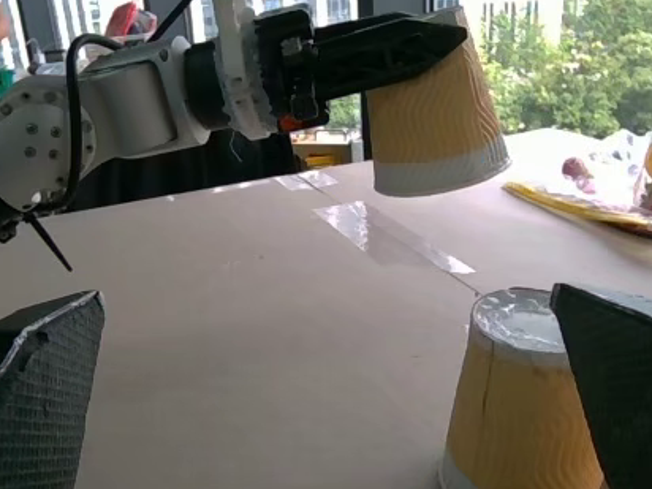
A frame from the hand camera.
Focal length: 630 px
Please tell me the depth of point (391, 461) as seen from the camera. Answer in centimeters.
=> Depth: 31 cm.
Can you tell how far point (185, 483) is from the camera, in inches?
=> Maybe 12 in.
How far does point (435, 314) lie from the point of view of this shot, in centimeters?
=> The depth is 44 cm.
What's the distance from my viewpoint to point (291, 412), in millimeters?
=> It's 348 mm away.
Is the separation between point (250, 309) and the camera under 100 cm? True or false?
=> true
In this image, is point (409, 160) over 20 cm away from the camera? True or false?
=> true
